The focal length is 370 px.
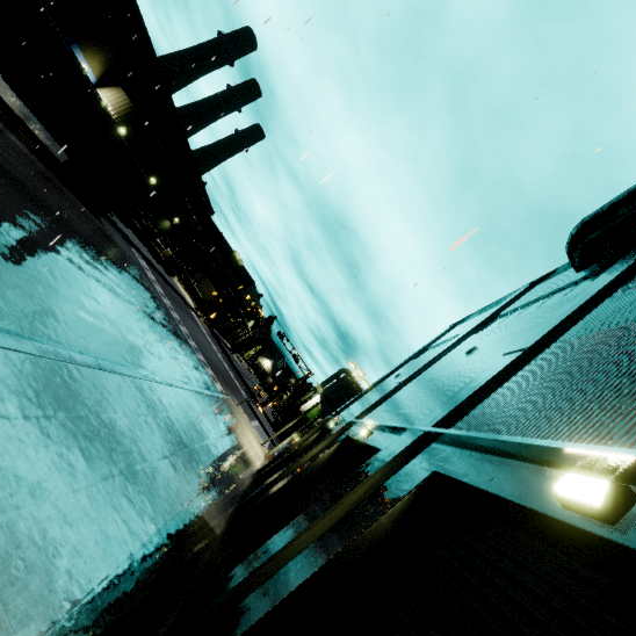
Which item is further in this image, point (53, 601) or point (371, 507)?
point (371, 507)

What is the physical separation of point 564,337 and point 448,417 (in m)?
2.68

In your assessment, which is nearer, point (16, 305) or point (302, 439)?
point (16, 305)

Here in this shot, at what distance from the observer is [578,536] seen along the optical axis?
277cm

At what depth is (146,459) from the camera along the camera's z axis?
8524mm

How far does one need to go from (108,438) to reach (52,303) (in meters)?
4.26

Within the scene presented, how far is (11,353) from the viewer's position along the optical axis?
236 inches

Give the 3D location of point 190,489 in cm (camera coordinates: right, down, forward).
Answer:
(-334, 446, 1000)

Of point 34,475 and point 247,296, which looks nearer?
point 34,475

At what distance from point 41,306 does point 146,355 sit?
6.52m

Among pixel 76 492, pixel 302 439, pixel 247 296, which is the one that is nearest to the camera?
pixel 76 492

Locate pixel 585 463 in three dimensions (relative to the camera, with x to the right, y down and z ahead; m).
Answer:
(2.12, 1.15, 3.03)

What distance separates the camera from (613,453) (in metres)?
2.70

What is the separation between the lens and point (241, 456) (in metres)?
19.5

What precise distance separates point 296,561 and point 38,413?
4.50 meters

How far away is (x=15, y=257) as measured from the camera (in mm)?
8915

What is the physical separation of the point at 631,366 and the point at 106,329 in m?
13.1

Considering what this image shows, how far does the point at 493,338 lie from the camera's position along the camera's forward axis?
11.5 meters

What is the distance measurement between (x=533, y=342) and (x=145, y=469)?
8.30m

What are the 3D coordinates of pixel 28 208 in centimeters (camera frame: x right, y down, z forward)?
(-951, -362, 1193)

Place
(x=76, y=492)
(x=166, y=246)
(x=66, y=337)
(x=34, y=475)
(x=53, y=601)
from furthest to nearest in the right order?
(x=166, y=246)
(x=66, y=337)
(x=76, y=492)
(x=34, y=475)
(x=53, y=601)

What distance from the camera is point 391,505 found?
5187 mm

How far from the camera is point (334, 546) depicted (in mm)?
5222
